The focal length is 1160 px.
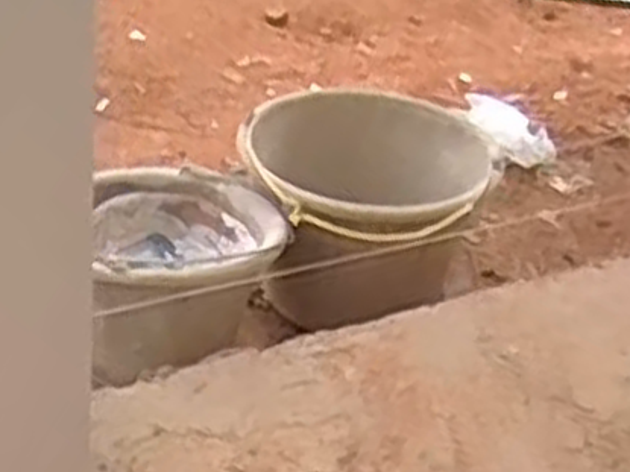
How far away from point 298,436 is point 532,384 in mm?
222

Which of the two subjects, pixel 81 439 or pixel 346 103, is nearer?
pixel 81 439

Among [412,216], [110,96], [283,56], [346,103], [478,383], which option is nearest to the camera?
[478,383]

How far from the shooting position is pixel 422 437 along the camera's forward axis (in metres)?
0.953

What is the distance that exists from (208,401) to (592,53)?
1426 millimetres

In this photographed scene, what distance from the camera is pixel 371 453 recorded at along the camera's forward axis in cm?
93.2

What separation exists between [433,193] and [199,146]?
0.444 metres

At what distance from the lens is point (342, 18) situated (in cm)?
223.4

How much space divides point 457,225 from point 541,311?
0.118m

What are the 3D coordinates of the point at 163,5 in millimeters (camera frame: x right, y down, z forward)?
(-276, -421, 2087)

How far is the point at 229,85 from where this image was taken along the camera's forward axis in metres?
1.879

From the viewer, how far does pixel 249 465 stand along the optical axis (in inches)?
35.60

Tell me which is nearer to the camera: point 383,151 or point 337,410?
point 337,410

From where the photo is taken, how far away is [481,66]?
2.031m

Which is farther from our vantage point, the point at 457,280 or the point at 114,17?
the point at 114,17

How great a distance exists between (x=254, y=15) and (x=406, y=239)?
1.069 metres

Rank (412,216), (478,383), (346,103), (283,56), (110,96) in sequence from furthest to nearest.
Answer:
(283,56)
(110,96)
(346,103)
(412,216)
(478,383)

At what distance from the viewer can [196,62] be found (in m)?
1.907

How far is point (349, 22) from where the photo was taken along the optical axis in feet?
7.326

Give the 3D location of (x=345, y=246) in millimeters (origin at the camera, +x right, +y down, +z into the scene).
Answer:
(30, 10, 1149)

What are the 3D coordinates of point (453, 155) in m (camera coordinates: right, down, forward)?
(0.158, -0.093, 1.348)

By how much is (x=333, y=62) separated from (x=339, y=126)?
686 mm

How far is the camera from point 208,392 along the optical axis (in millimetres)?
959
